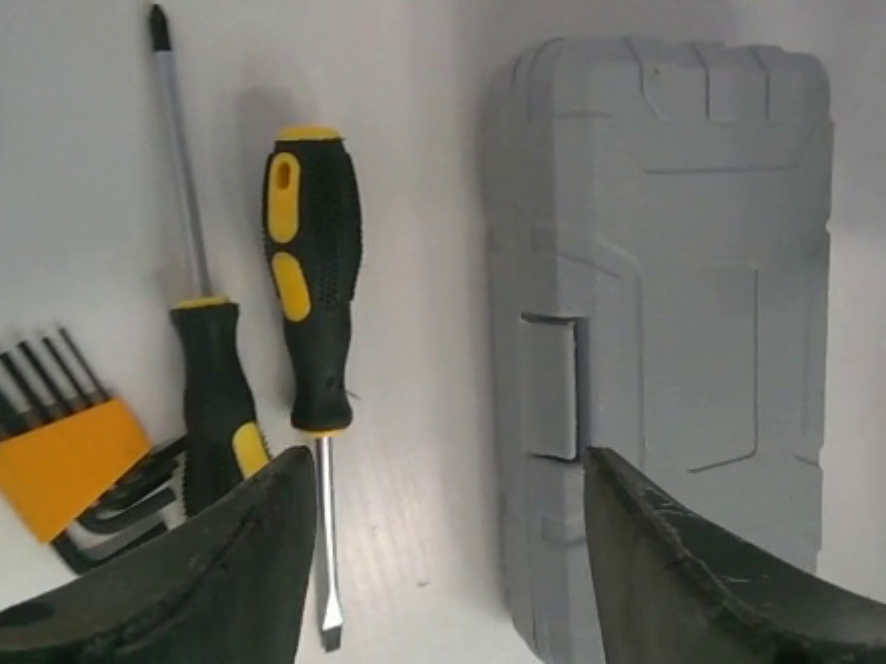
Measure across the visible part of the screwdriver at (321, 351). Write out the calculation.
Real size ≈ 15.3 cm
Edge pixels: (305, 126), (341, 632)
Size in the image = √((341 - 305)² + (632 - 126)²) = 507 px
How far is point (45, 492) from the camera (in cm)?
19.5
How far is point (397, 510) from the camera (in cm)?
25.1
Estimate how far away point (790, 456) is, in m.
0.27
